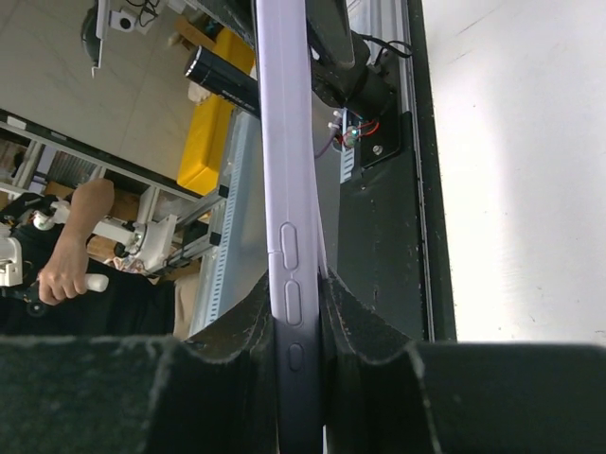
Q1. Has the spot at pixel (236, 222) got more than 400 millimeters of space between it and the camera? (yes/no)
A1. Yes

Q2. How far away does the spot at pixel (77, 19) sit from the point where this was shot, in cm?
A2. 214.7

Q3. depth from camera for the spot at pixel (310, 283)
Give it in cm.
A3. 9.3

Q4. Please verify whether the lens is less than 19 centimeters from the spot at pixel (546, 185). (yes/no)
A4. No

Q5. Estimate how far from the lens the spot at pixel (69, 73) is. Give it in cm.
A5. 210.2

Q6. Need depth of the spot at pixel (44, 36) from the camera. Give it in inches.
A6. 80.3

